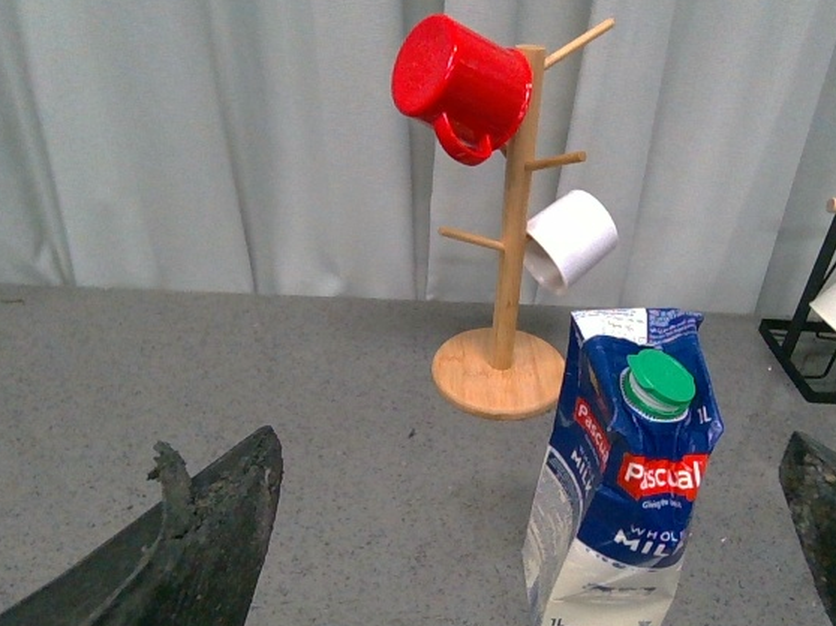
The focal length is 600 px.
### Required end-effector translation to the red mug at (460, 83)? (in cm)
left by 1.6 cm, up by 2.0 cm, forward by 32.4 cm

